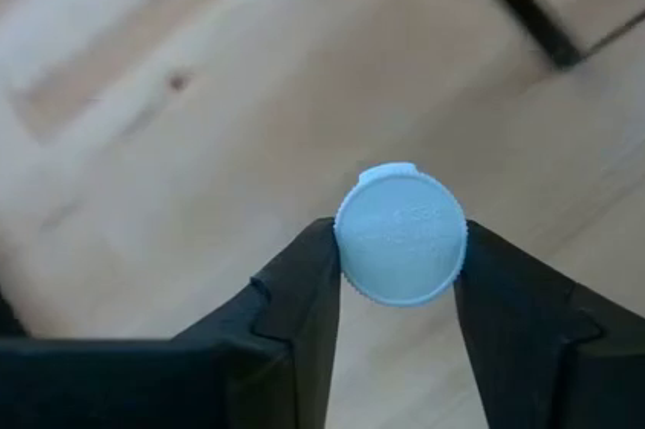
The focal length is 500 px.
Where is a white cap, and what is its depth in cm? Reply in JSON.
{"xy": [402, 229], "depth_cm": 9.5}
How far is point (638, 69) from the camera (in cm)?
17.2
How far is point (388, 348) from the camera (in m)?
0.18
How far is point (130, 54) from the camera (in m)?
0.19
